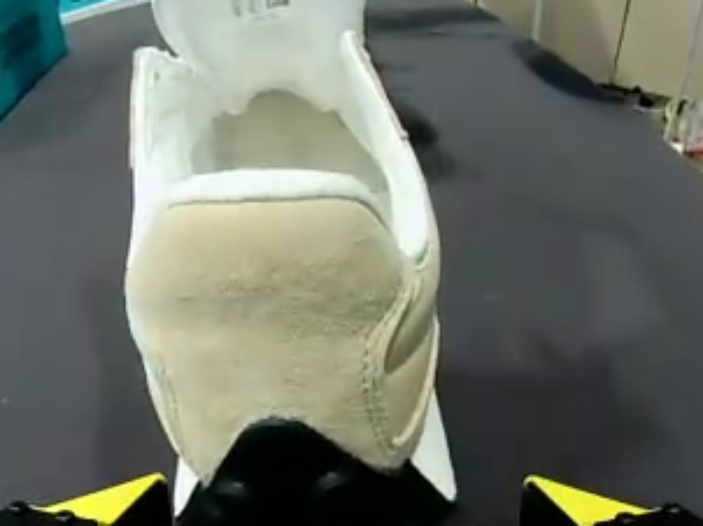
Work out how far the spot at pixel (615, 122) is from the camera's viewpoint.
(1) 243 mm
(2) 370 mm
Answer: (2) 370 mm
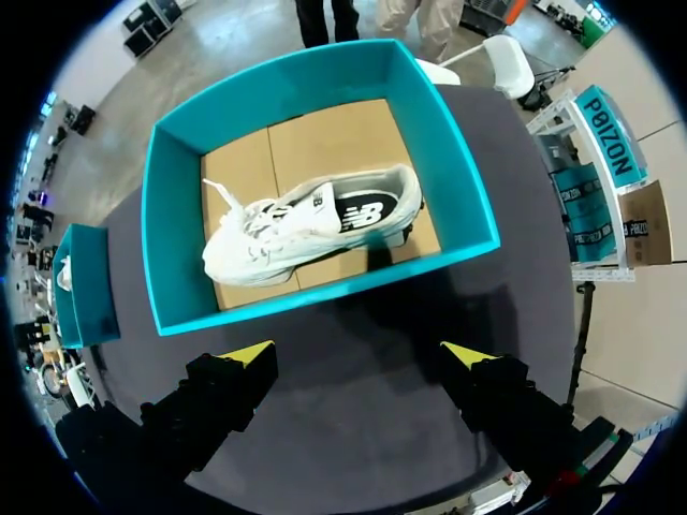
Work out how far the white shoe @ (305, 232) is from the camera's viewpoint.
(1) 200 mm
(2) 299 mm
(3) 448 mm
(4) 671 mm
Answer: (1) 200 mm
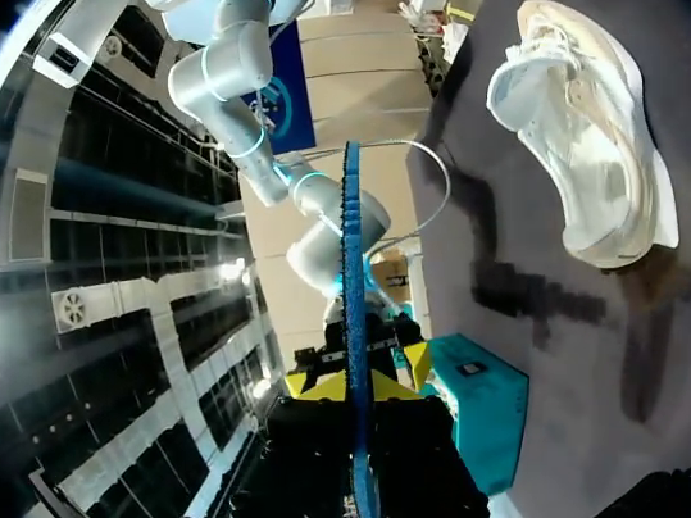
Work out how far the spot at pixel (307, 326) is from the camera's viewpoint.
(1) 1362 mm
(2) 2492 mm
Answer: (2) 2492 mm
